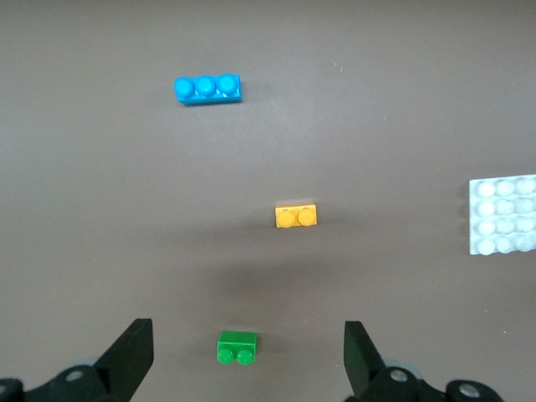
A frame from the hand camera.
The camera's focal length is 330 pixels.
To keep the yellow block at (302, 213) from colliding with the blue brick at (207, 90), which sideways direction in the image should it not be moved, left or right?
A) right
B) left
B
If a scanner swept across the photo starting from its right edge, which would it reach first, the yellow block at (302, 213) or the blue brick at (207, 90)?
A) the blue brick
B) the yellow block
B
